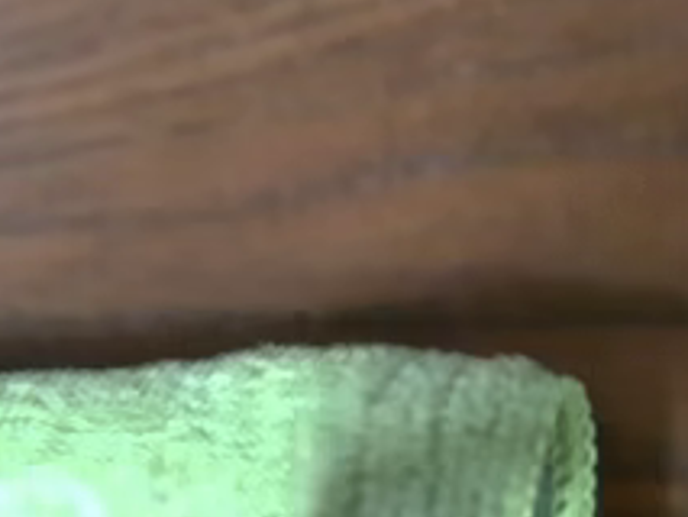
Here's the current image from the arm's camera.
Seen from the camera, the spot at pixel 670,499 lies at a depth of 13.0 centimeters.
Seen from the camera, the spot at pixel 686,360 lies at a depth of 13.4 centimeters.
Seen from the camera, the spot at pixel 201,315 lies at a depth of 17.0 centimeters.
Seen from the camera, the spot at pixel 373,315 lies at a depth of 15.6 centimeters.
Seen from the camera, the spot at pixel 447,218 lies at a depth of 15.5 centimeters.
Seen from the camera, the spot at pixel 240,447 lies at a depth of 13.3 centimeters.
